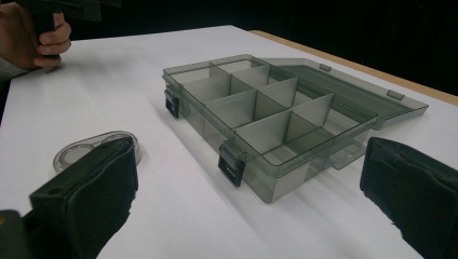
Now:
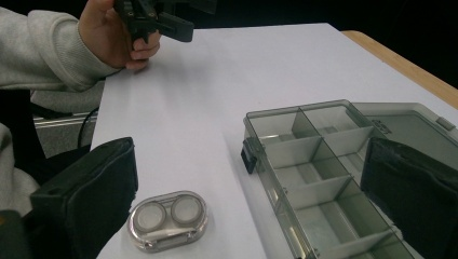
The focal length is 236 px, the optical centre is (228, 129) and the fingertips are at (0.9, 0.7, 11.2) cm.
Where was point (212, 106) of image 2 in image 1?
[133, 84]
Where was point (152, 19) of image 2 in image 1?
[56, 0]
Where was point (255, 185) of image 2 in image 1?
[183, 126]
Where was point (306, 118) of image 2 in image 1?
[218, 68]
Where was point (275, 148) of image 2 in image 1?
[193, 84]
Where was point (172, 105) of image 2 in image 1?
[92, 89]
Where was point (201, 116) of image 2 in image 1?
[123, 91]
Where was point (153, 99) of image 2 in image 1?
[71, 88]
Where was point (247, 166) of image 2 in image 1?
[172, 111]
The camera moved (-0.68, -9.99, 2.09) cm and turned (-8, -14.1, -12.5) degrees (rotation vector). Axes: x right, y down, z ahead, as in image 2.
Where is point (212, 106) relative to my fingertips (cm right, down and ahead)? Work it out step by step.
In image 1: (133, 84)
Lens distortion: small
Corrected for the turn = (133, 84) rotated by (8, 14.1, 12.5) degrees = (208, 39)
Shift in y = 39 - 106 = -67 px
Pixels from centre = 39 - 129 = -90 px
Depth = (focal length * move down - pixels from centre * move ahead) / shift = (236 * (-9.99) - (-90) * 2.09) / (-67) = (-2357.64 - (-188.1)) / (-67) = -2169.54 / (-67) = 32.4 cm
Right of the camera = (x - centre x) * depth / focal length = (212 - 228) * 32.4 / 236 = -2.2 cm
Down from the camera = (y - centre y) * depth / focal length = (106 - 129) * 32.4 / 236 = -3.2 cm
From the fingertips = (right, down, depth) - fingertips = (-2.2, -3.2, 32.4) - (0.9, 0.7, 11.2) = (-3.1, -3.9, 21.2) cm
Between the fingers? no
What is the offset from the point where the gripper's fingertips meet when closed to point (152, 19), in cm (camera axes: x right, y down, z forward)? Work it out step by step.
In image 1: (56, 0)
Lens distortion: small
Corrected for the turn = (56, 0) rotated by (8, 14.1, 12.5) degrees = (154, -55)
Shift in y = -55 - 19 = -74 px
Pixels from centre = -55 - 129 = -184 px
Depth = (focal length * move down - pixels from centre * move ahead) / shift = (236 * (-9.99) - (-184) * 2.09) / (-74) = (-2357.64 - (-384.56)) / (-74) = -1973.08 / (-74) = 26.7 cm
Right of the camera = (x - centre x) * depth / focal length = (152 - 228) * 26.7 / 236 = -8.6 cm
Down from the camera = (y - centre y) * depth / focal length = (19 - 129) * 26.7 / 236 = -12.4 cm
From the fingertips = (right, down, depth) - fingertips = (-8.6, -12.4, 26.7) - (0.9, 0.7, 11.2) = (-9.5, -13.1, 15.5) cm
Between the fingers? no
